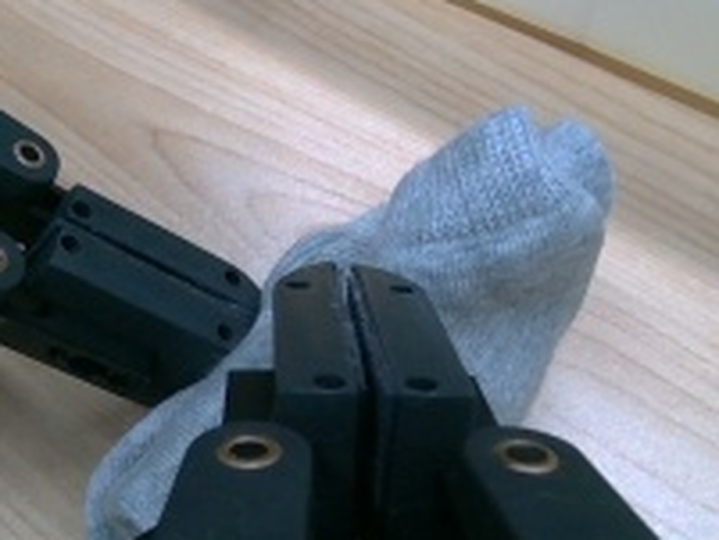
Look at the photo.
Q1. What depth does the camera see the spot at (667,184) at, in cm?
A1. 17.4 cm.

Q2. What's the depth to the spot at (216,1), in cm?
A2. 20.9 cm.

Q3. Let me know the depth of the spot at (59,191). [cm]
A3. 10.5 cm.

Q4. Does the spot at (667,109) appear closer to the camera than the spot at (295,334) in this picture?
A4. Nope.

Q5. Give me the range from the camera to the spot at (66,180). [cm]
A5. 17.0 cm.

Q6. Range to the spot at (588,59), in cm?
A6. 19.6 cm.

